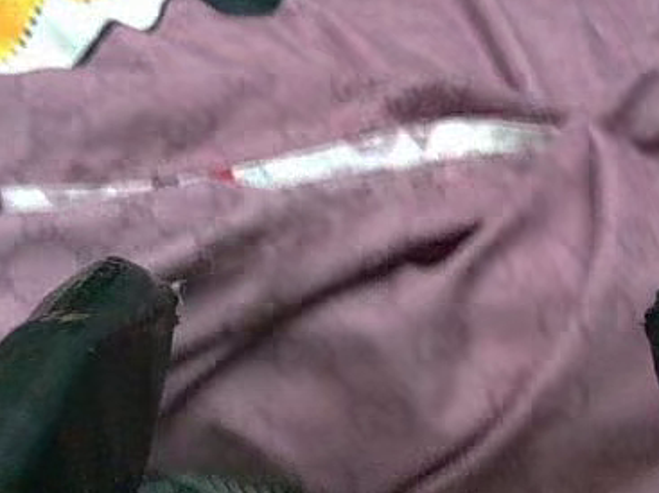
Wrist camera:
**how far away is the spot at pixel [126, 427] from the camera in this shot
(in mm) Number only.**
82

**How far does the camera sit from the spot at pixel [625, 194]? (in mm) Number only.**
206

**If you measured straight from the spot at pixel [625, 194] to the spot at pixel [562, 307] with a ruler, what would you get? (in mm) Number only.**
45

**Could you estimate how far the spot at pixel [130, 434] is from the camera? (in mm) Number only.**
84

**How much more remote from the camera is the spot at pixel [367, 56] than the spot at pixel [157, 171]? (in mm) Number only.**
152

